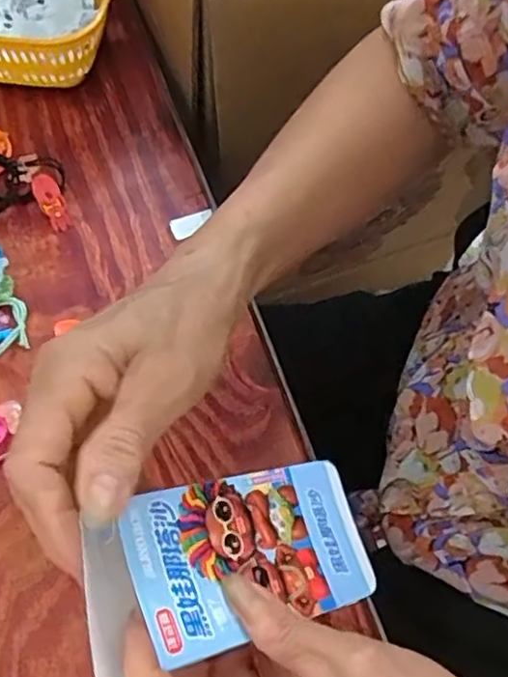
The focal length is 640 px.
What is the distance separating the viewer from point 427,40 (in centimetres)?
34.3

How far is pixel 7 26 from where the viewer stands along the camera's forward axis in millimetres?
515

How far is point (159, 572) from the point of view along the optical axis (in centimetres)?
23.8

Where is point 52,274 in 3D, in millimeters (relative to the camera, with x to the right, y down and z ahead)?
(-137, -42, 425)

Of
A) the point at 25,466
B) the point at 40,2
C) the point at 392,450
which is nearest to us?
the point at 25,466

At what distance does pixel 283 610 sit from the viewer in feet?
0.783

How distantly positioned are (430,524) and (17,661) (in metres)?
0.246

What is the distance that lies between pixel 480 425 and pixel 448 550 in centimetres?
10.6

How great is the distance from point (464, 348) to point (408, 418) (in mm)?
55

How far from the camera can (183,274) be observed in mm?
266

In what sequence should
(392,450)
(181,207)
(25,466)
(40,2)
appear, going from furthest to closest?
1. (40,2)
2. (181,207)
3. (392,450)
4. (25,466)

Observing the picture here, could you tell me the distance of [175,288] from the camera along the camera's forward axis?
0.256 meters

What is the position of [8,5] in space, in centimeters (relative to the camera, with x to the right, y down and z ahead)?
(-19.9, -26.5, 51.7)

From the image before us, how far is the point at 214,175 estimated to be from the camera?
0.525 meters

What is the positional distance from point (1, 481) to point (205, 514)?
0.156m

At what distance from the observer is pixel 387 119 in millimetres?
342

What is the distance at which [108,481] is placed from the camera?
0.217 m

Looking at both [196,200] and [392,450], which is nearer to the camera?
[392,450]

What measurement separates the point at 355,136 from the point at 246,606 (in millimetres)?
227

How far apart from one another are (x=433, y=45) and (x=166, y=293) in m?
0.202

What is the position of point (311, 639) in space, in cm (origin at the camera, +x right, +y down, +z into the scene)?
(2.0, 11.0, 22.8)

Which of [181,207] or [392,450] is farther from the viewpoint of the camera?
[181,207]
